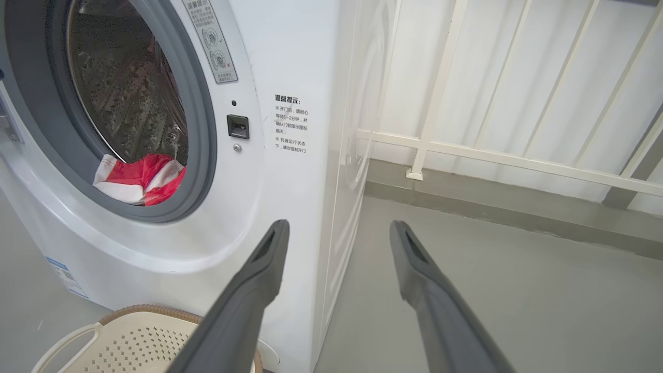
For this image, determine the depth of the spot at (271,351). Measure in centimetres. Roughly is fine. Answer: about 43cm
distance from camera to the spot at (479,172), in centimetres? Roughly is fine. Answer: about 123cm
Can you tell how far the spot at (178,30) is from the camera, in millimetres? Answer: about 228mm
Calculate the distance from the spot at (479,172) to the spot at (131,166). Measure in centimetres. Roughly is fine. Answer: about 134cm
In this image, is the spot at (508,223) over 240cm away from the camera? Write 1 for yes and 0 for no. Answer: 0
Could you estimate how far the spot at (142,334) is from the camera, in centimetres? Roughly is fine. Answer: about 46cm
